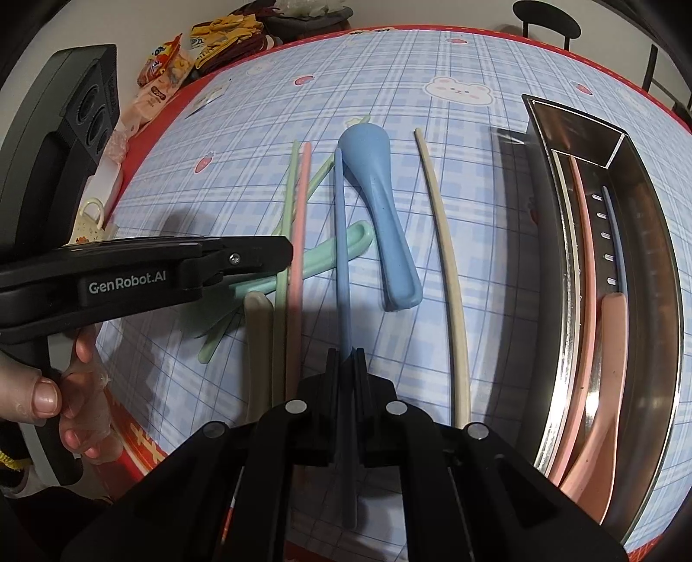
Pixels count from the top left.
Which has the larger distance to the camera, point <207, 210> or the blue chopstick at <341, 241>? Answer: Of the pair point <207, 210> and the blue chopstick at <341, 241>, the one farther out is point <207, 210>.
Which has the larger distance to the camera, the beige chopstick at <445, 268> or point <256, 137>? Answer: Of the pair the beige chopstick at <445, 268> and point <256, 137>, the one farther out is point <256, 137>.
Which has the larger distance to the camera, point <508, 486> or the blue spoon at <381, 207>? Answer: Of the pair point <508, 486> and the blue spoon at <381, 207>, the one farther out is the blue spoon at <381, 207>.
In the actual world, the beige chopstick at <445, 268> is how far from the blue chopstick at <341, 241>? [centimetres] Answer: A straight line from the beige chopstick at <445, 268> to the blue chopstick at <341, 241> would be 5.9 cm long.
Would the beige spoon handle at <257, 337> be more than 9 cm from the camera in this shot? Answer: yes
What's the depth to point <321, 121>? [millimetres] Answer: From where the picture was taken, point <321, 121> is about 209 mm away.
